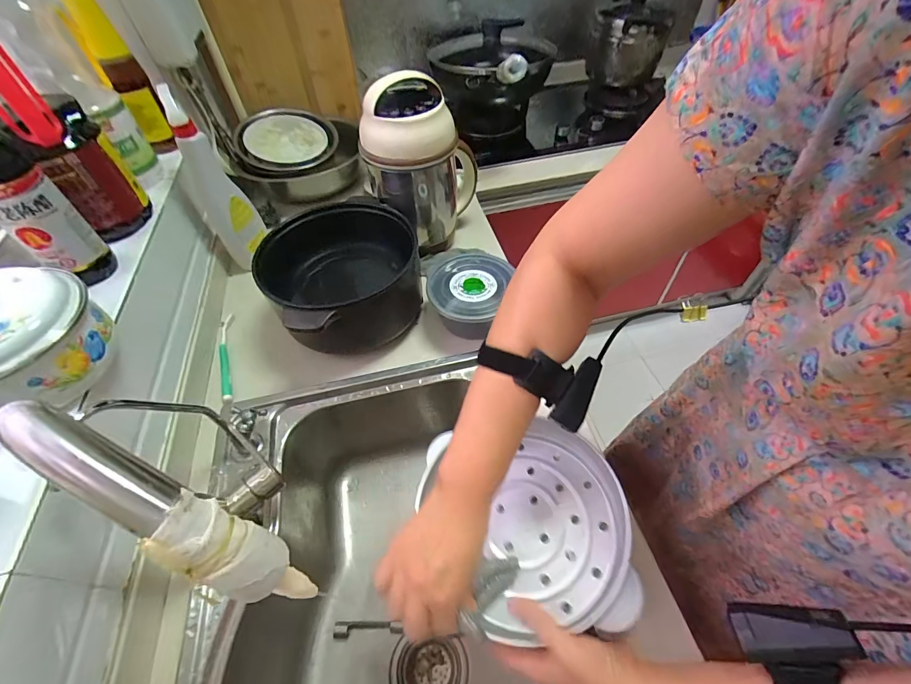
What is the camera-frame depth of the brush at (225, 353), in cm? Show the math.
Edge pixels: (226, 316), (226, 403)
Real size across the line of sight: about 14.5 cm
Apparent size = 403 - 316 = 87 px
Focal length: about 390 px
Distance = focal length * real size / apparent size = 390 * 14.5 / 87 = 65.0 cm
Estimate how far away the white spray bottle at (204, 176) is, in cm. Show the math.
Edge pixels: (156, 87), (261, 241)
Real size across the line of sight: about 34.1 cm
Apparent size = sqrt((261 - 156)^2 + (241 - 87)^2) = 186 px
Distance = focal length * real size / apparent size = 390 * 34.1 / 186 = 71.5 cm
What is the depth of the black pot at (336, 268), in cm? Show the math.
Edge pixels: (252, 274), (420, 274)
Real size across the line of sight: about 28.4 cm
Apparent size = 420 - 252 = 168 px
Distance = focal length * real size / apparent size = 390 * 28.4 / 168 = 65.9 cm
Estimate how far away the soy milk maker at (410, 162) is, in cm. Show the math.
Edge pixels: (371, 84), (451, 244)
Real size across the line of sight: about 32.2 cm
Apparent size = sqrt((451 - 371)^2 + (244 - 84)^2) = 179 px
Distance = focal length * real size / apparent size = 390 * 32.2 / 179 = 70.2 cm
